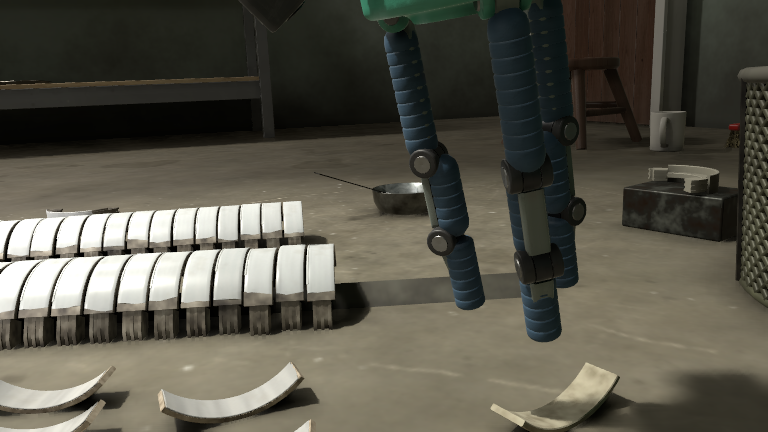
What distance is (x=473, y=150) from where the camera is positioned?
1.710 meters

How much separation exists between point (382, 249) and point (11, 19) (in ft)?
8.815

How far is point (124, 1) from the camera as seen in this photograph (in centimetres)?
276.8

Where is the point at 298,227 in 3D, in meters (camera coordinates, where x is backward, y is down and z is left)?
(-0.689, 0.013, 0.096)

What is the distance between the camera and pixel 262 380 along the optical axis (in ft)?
1.296

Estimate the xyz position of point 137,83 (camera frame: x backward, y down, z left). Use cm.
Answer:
(-230.7, -50.1, 93.1)

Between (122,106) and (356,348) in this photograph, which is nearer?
(356,348)

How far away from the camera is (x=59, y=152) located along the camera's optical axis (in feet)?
7.234

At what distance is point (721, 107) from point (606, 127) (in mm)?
394

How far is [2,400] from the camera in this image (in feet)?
1.202

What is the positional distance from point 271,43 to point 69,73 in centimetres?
92.2

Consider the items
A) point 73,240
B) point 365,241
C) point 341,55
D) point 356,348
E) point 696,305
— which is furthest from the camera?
point 341,55

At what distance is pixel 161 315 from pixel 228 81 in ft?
6.804

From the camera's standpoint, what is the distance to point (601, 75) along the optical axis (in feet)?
8.150

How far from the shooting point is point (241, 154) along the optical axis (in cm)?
186.4

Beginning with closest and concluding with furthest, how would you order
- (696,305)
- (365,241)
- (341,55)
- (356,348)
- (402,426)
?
1. (402,426)
2. (356,348)
3. (696,305)
4. (365,241)
5. (341,55)

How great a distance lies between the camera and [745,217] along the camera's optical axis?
0.514 meters

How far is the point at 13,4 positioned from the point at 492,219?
2684mm

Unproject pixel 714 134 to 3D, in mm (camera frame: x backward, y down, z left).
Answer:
(-1884, -251, -1020)

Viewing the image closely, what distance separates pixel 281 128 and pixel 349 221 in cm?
231.3

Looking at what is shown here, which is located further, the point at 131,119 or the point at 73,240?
the point at 131,119

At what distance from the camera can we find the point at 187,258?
505mm

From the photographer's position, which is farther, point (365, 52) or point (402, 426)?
point (365, 52)
